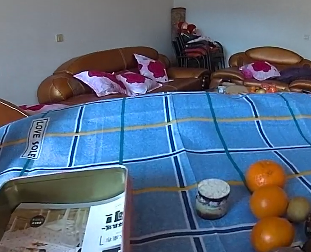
<question>depth check: the spot at pixel <217, 221> beyond the spot at pixel <57, 7>? Yes or no?</question>
<answer>No</answer>
<question>In this picture, how far from the camera is the spot at pixel <76, 91>? Measure in cm. Tell me briefly.</question>
<answer>Maybe 234.2 centimetres.</answer>
<question>I'd like to know how much farther the spot at pixel <3, 185> is than the spot at pixel <299, 229> from where the camera is. Measure in cm. Answer in a sentence.</question>
<answer>The spot at pixel <3, 185> sits 4.3 centimetres further back.</answer>
<question>Range to the spot at pixel <236, 141>? Measure in cm. Tell me briefly.</question>
<answer>Depth: 38.8 centimetres.</answer>
<question>depth from camera for the spot at pixel <87, 51>
Measure in cm. Tell me briefly.</question>
<answer>Maybe 296.0 centimetres.</answer>
